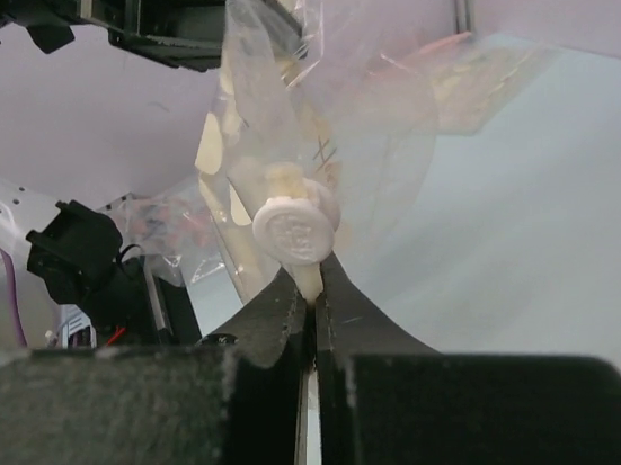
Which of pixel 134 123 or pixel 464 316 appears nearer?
pixel 464 316

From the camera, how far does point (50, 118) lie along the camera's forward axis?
25.80 inches

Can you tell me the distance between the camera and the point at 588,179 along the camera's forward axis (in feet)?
1.58

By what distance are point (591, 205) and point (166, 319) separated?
487 mm

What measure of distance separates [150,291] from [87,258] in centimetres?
11.3

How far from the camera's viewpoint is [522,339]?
0.37 meters

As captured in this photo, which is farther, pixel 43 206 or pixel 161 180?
pixel 161 180

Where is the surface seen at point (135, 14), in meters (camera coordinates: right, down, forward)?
(-0.091, -0.114, 0.230)

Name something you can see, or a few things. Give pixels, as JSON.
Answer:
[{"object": "bag", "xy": [273, 128]}]

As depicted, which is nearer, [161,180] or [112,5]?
[112,5]

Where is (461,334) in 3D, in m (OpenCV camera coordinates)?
(0.139, 0.094, 0.398)

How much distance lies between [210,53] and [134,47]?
41mm

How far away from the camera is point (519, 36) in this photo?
0.73 meters

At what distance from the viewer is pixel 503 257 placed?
44.8 cm

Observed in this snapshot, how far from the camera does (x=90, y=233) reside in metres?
0.45

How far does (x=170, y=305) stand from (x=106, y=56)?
1.269ft

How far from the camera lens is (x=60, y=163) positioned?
0.69 meters

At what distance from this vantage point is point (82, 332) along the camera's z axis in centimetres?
49.9
